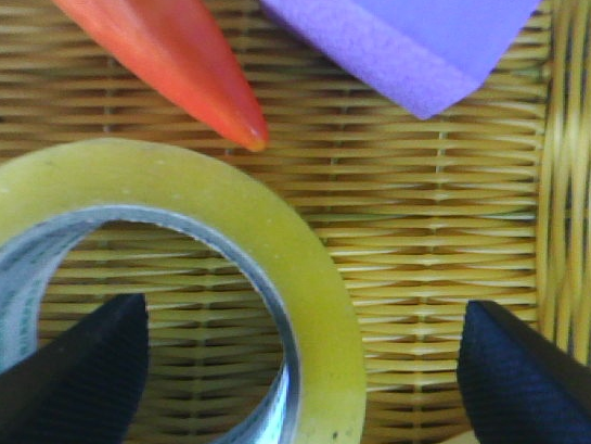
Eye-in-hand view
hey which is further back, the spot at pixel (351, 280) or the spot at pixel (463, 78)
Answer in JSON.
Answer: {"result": "spot at pixel (351, 280)"}
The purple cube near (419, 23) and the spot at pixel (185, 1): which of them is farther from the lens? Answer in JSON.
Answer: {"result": "spot at pixel (185, 1)"}
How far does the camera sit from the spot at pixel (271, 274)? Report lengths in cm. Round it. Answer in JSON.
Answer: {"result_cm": 12}
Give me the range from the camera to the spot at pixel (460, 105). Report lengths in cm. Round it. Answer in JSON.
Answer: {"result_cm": 17}
